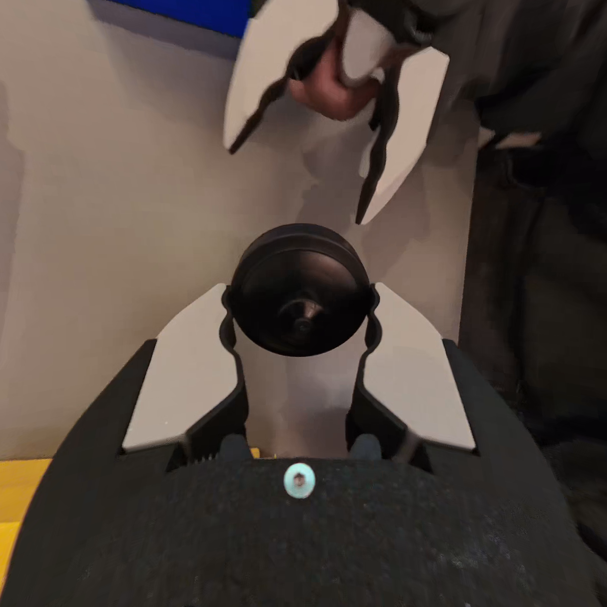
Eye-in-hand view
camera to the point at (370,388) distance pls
71 millimetres.
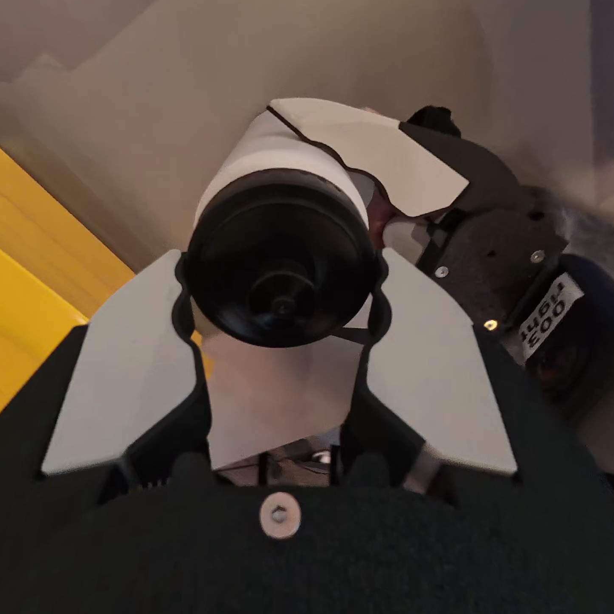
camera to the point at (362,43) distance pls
245 millimetres.
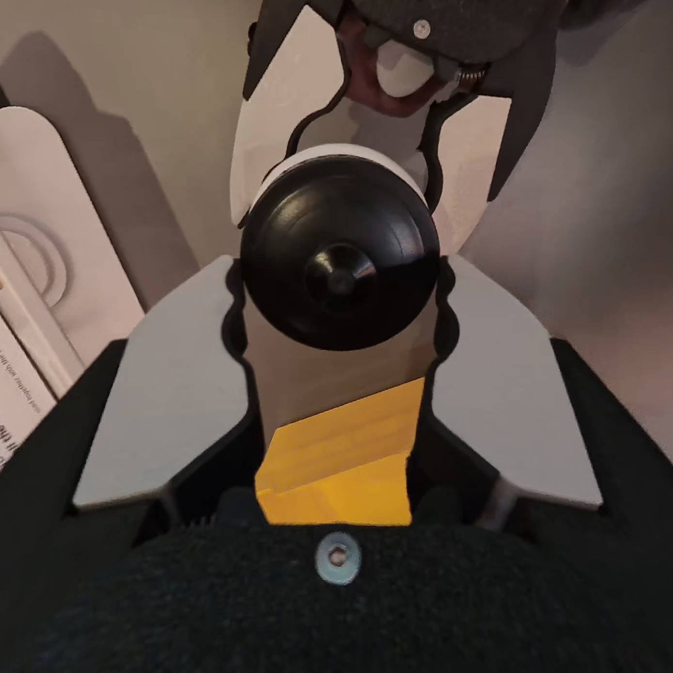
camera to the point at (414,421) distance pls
326 millimetres.
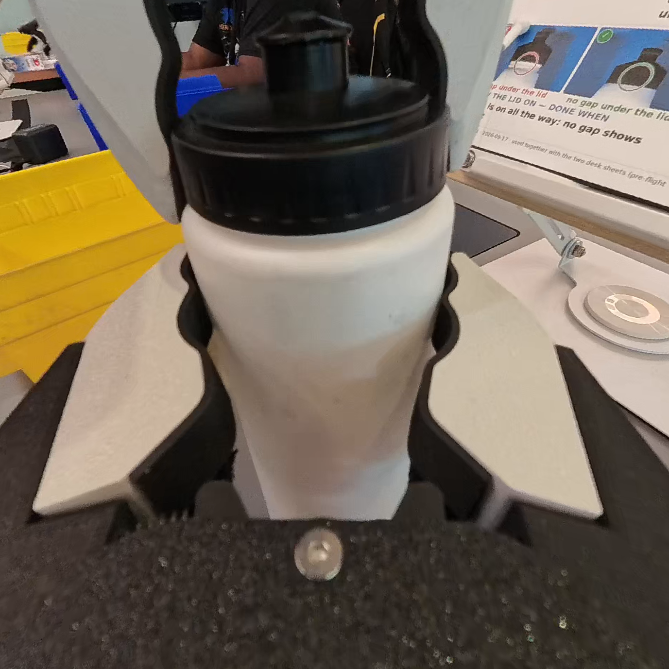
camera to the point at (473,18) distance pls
81 millimetres.
